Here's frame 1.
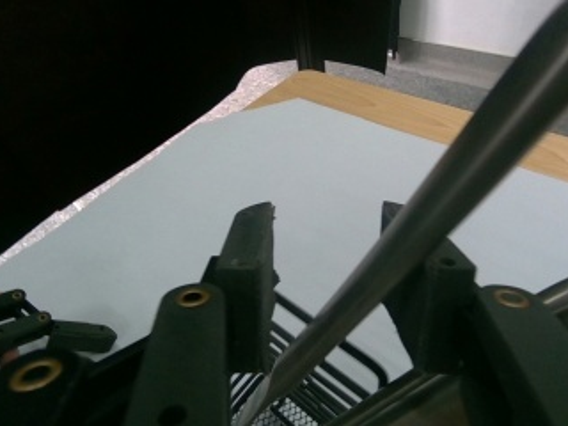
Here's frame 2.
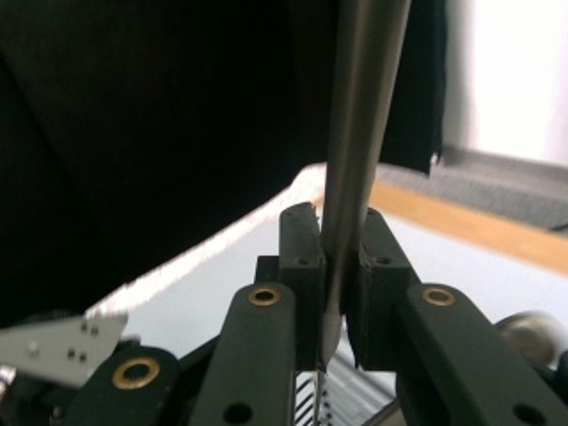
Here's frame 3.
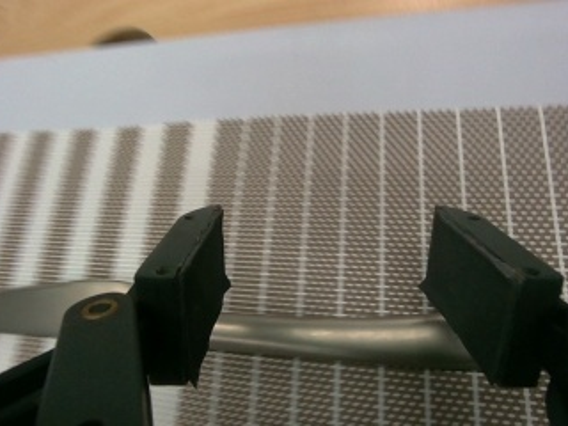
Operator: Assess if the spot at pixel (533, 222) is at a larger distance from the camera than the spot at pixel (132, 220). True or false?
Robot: false
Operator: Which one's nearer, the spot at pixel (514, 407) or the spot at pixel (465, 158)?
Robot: the spot at pixel (514, 407)
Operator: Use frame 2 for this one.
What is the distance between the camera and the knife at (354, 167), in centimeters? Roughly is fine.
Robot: 7 centimetres
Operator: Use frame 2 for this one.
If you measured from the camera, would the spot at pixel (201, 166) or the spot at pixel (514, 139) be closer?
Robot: the spot at pixel (201, 166)
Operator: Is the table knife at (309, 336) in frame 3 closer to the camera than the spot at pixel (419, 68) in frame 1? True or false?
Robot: true
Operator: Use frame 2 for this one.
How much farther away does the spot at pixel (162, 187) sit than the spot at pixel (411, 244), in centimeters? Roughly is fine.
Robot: 75 centimetres
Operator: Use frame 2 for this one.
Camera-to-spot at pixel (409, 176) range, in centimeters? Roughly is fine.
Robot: 189 centimetres
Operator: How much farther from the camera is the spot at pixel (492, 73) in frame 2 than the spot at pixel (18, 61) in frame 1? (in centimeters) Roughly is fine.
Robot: 72 centimetres
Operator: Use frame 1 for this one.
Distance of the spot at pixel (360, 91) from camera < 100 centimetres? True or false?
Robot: true
